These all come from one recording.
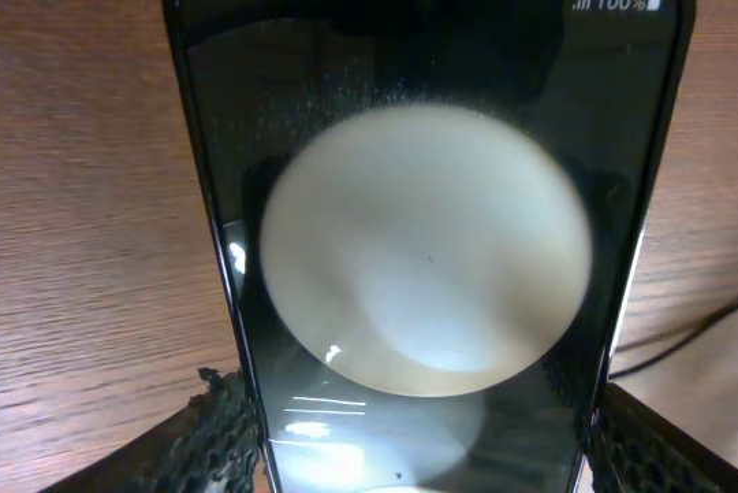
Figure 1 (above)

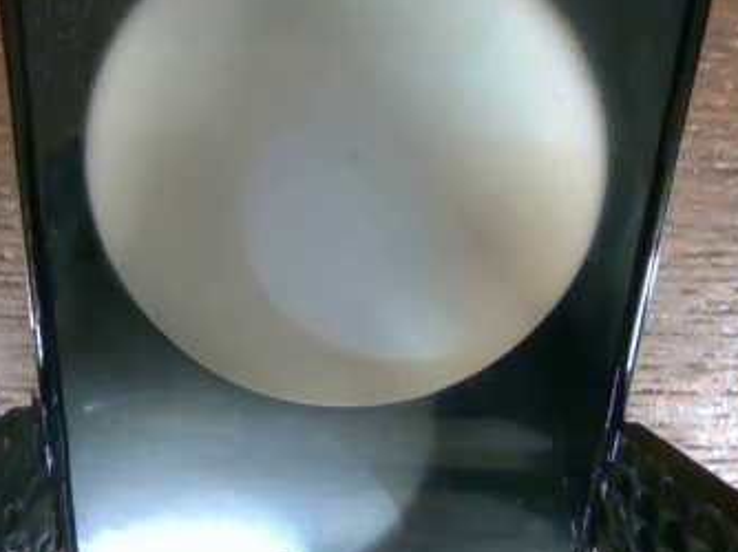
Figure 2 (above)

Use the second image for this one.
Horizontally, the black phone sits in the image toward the left.
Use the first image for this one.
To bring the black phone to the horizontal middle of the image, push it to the left.
